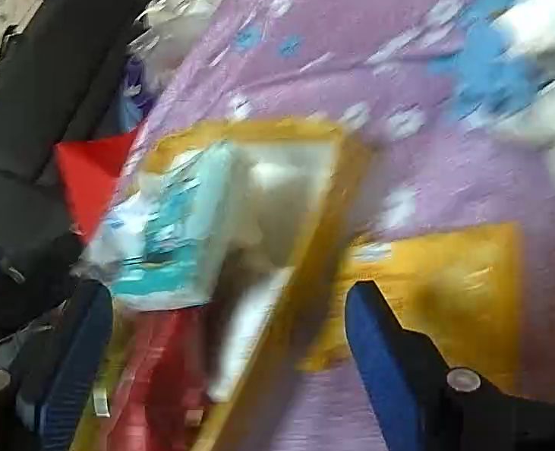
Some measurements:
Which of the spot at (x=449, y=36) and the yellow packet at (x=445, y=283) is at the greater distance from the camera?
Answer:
That would be the spot at (x=449, y=36).
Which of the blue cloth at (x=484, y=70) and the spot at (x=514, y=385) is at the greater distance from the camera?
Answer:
That would be the blue cloth at (x=484, y=70).
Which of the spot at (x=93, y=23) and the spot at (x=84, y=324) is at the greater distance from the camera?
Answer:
That would be the spot at (x=93, y=23).
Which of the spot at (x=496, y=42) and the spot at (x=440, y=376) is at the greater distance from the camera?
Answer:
That would be the spot at (x=496, y=42).
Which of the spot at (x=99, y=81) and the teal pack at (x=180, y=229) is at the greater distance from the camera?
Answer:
That would be the spot at (x=99, y=81).
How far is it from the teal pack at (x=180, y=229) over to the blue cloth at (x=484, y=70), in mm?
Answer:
Approximately 142 mm.
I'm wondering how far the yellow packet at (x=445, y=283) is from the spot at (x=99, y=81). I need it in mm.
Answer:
1172 mm
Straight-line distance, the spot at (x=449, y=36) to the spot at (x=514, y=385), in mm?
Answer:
They're about 177 mm apart.
